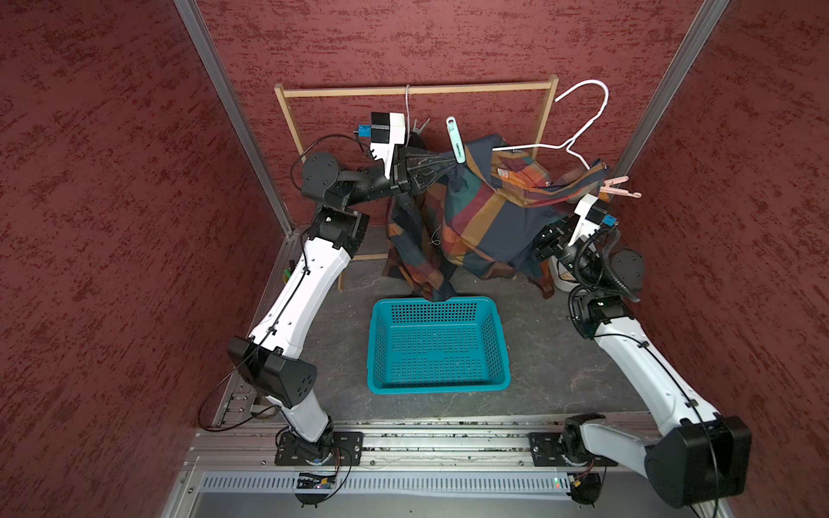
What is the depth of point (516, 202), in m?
0.522
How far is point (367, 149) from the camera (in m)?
0.437
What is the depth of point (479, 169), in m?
0.474
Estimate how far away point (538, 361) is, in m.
0.898
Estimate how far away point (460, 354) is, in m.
0.906
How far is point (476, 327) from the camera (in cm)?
96.1
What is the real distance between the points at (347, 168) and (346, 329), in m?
0.627
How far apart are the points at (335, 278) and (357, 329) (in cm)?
48.3
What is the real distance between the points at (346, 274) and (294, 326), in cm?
64.4
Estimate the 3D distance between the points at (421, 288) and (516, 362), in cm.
34.8
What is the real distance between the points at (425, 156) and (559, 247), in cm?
28.9
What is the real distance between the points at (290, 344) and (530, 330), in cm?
74.1
